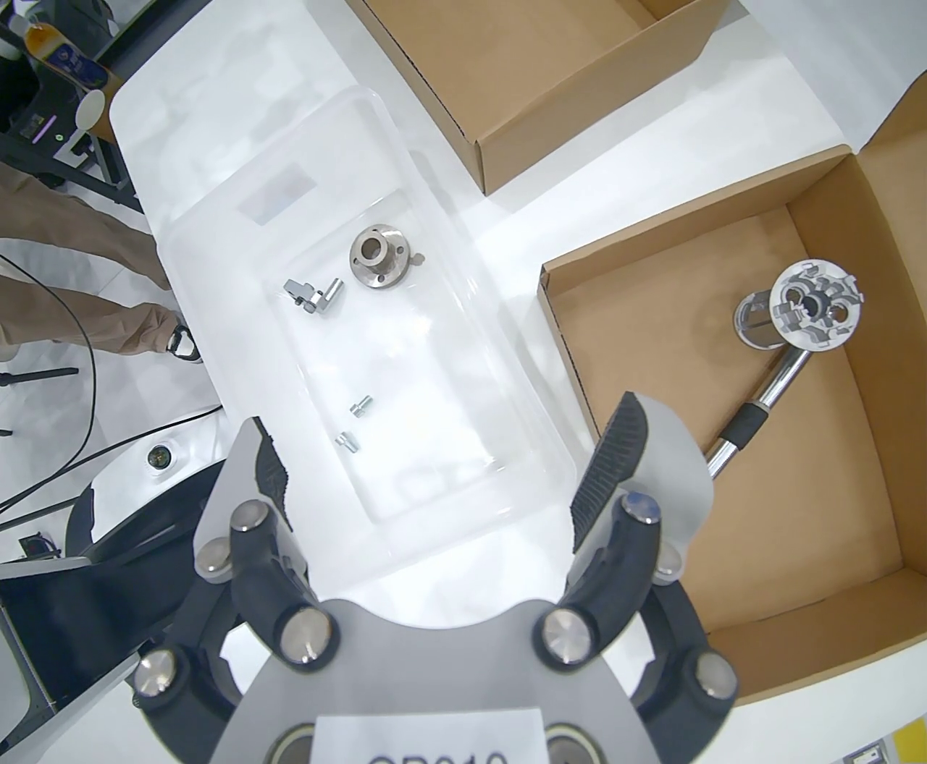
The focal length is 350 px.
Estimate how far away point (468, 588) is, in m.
0.305
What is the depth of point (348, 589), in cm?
32.6
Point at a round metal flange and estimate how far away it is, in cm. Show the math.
Location: (381, 255)
Edge pixels: (358, 278), (402, 234)
Size in pixels = √((402 - 358)² + (278 - 234)²) = 62 px
Actual size ≈ 5.7 cm
Depth = focal length × actual size / size in pixels = 350 × 5.7 / 62 = 32.2 cm
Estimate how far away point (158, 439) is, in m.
0.664
